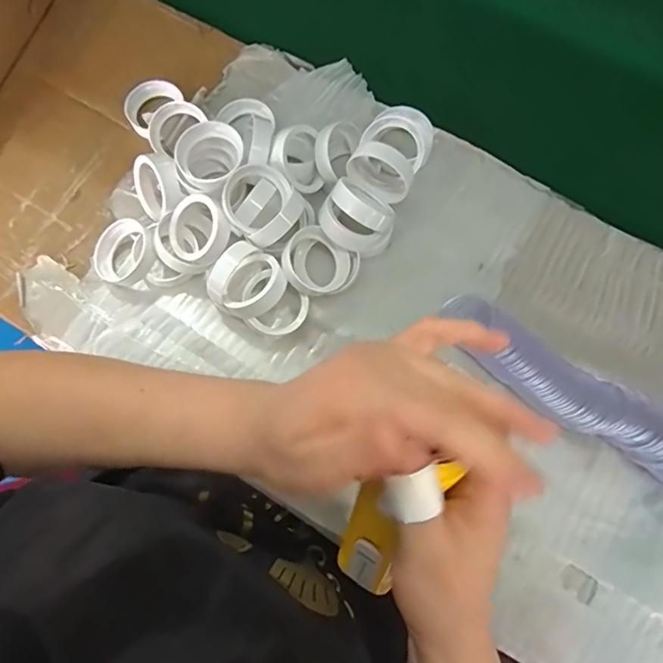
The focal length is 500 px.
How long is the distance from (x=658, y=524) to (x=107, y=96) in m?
0.586

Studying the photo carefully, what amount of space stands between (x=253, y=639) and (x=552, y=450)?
0.871ft

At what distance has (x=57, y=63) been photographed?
485mm

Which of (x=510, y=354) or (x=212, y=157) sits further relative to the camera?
(x=212, y=157)

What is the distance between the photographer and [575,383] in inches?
14.75

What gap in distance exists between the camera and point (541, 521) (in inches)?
14.49

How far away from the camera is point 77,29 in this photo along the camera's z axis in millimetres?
491

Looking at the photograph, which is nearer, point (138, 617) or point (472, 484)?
point (138, 617)

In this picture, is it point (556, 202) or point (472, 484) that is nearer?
point (472, 484)

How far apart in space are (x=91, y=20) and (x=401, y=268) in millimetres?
391

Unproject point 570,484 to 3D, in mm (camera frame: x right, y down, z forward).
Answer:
(178, 114, 376)

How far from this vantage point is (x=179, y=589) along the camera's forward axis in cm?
21.2

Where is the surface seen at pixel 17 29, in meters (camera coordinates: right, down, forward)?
(-0.292, -0.281, 0.467)

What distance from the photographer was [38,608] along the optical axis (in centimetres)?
16.5

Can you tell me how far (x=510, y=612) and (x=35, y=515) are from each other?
1.024 ft

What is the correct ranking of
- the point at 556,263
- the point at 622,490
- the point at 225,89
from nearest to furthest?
1. the point at 622,490
2. the point at 556,263
3. the point at 225,89

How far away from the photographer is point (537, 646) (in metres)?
0.351

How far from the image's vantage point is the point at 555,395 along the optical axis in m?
0.378

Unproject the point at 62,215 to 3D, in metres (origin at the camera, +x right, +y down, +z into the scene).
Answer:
(-0.236, -0.102, 0.441)

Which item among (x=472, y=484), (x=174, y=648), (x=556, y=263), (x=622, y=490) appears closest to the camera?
(x=174, y=648)

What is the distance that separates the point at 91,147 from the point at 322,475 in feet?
1.313

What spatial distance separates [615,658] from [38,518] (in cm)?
37.5

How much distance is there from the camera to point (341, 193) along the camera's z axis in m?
0.396
